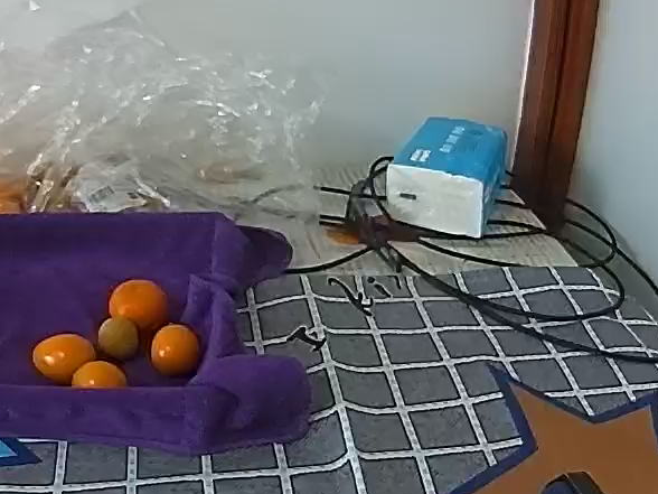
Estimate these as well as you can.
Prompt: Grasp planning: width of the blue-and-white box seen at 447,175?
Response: 98 millimetres

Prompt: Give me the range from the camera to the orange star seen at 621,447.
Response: 377 millimetres

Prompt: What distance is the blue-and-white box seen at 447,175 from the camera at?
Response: 567 millimetres

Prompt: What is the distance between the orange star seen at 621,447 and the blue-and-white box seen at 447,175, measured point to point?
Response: 279 millimetres

